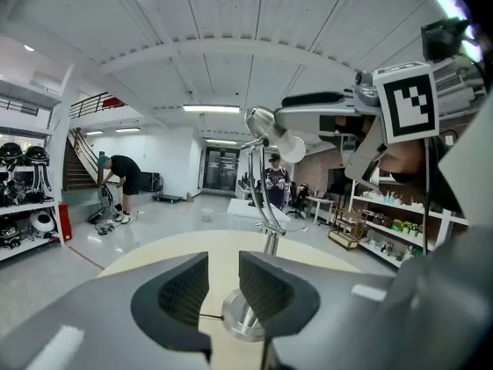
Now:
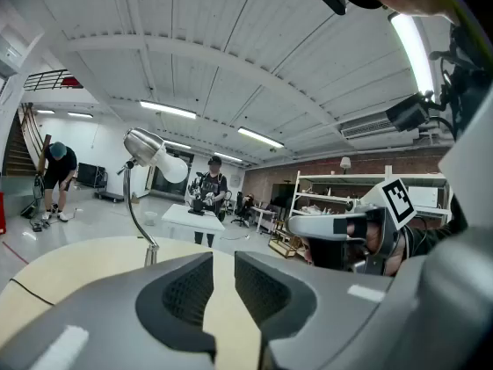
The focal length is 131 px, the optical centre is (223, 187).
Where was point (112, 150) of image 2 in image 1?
[163, 157]
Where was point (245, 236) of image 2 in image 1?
[303, 228]
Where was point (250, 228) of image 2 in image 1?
[306, 219]
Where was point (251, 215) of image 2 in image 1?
[307, 206]
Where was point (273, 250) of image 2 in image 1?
[334, 241]
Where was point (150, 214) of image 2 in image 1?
[207, 210]
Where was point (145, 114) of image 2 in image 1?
[189, 118]
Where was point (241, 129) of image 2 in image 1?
hidden
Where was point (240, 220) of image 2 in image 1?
[295, 211]
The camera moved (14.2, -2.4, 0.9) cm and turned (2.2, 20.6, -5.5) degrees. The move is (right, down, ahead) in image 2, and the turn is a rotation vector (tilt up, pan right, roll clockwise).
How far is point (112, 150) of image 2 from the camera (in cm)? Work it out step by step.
In image 1: (163, 157)
Lens distortion: too large to triangulate
Estimated depth: about 366.3 cm
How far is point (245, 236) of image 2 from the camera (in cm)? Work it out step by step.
In image 1: (303, 228)
Lens distortion: too large to triangulate
Estimated depth: about 353.4 cm
